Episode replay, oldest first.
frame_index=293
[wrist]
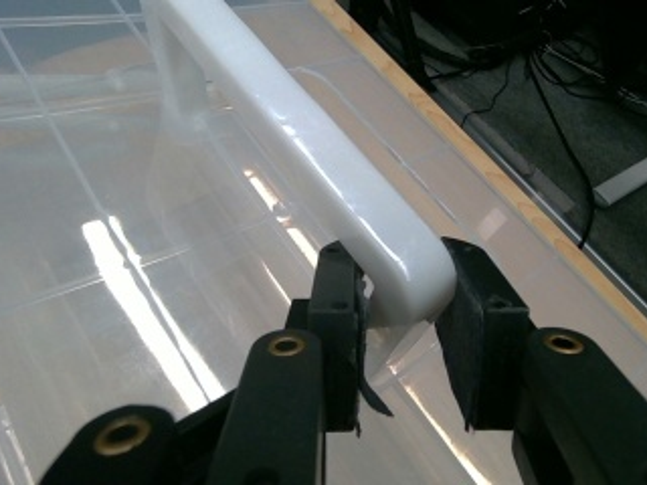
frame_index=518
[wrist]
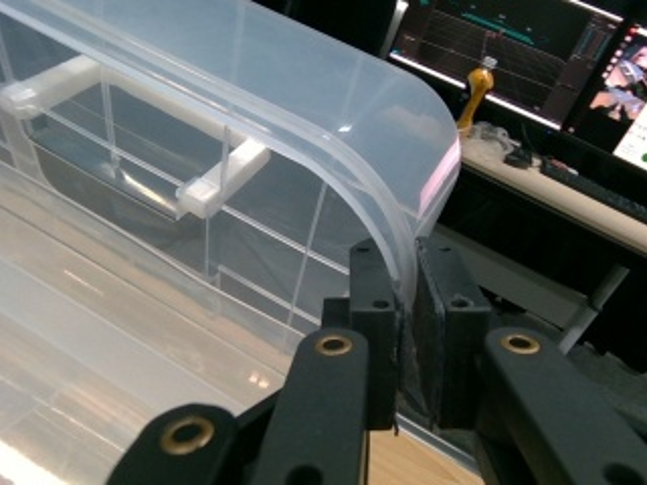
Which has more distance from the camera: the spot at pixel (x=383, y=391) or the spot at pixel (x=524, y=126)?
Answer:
spot at pixel (x=524, y=126)
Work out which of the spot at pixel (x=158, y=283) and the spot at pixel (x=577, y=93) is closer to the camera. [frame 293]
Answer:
spot at pixel (x=158, y=283)
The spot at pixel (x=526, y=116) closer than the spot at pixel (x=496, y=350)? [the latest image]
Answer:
no
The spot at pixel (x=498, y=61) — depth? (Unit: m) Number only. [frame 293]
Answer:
1.52
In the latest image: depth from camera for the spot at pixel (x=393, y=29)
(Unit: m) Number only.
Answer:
1.34
